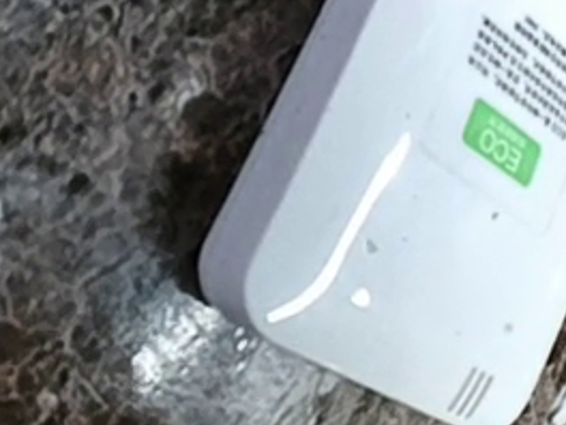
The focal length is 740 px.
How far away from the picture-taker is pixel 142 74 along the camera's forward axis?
93 mm

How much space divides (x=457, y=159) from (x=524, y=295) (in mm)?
24

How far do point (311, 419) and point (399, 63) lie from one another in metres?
0.055

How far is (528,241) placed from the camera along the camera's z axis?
10.2 cm

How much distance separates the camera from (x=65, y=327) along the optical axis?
0.301 ft

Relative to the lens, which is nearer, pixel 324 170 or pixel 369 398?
pixel 324 170

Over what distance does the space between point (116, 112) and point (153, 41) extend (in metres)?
0.011

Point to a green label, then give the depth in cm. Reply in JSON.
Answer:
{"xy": [504, 142], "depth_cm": 9.9}

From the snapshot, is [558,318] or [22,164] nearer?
[22,164]

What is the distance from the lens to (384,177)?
0.090 metres

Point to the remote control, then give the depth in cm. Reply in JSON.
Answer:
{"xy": [464, 22], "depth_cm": 9.4}

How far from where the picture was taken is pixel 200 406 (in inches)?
4.00

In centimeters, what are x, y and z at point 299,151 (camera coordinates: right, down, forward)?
(0.2, -0.7, 8.6)

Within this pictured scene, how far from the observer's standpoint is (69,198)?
9.0 centimetres

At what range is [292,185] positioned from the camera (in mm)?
84

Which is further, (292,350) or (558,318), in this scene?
(558,318)

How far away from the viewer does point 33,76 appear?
0.283 ft

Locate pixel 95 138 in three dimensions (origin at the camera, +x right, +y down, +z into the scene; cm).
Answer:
(-2.4, -0.9, 9.1)
